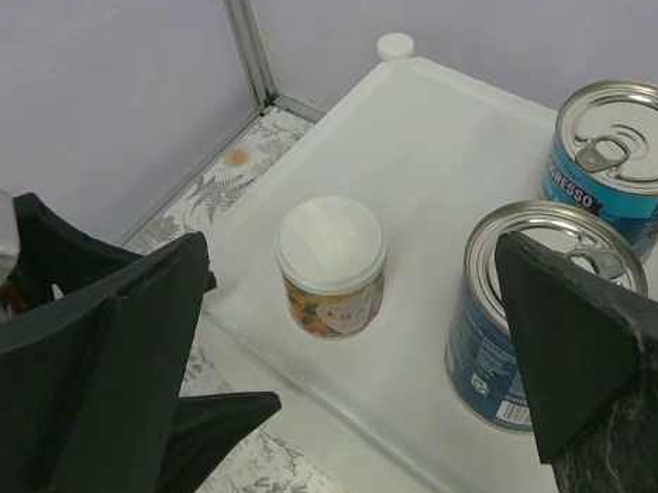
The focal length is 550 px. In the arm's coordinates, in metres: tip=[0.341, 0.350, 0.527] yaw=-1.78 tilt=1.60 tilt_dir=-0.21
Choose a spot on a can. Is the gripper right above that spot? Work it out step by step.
Can: at (633, 145)
Spot straight below the gripper: (390, 451)
Gap right in the picture ≈ 0.149 m
Gap up in the picture ≈ 0.134 m
Picture right, in the arm's axes = (cos(yaw), sin(yaw)) = (cos(-1.78), sin(-1.78)) = (-0.208, -0.978)
Picture up, in the arm's axes = (-sin(yaw), cos(yaw)) = (0.978, -0.208)
Move = gap right × picture right + gap up × picture up = 0.149 × (-0.208, -0.978) + 0.134 × (0.978, -0.208) = (0.100, -0.174) m
Goal = tip + move = (0.341, 0.350) + (0.100, -0.174) = (0.441, 0.176) m
Distance to move = √(0.100² + (-0.174)²) = 0.201 m
Lined up (within 0.02 m)? 0.201 ≥ 0.02, so no
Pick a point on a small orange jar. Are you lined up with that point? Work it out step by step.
Small orange jar: at (331, 241)
Spot straight below the gripper: (390, 451)
Gap right in the picture ≈ -0.027 m
Gap up in the picture ≈ 0.097 m
Picture right, in the arm's axes = (cos(yaw), sin(yaw)) = (cos(-1.78), sin(-1.78)) = (-0.208, -0.978)
Picture up, in the arm's axes = (-sin(yaw), cos(yaw)) = (0.978, -0.208)
Move = gap right × picture right + gap up × picture up = -0.027 × (-0.208, -0.978) + 0.097 × (0.978, -0.208) = (0.100, 0.006) m
Goal = tip + move = (0.341, 0.350) + (0.100, 0.006) = (0.441, 0.356) m
Distance to move = √(0.100² + 0.006²) = 0.100 m
Lined up (within 0.02 m)? 0.100 ≥ 0.02, so no
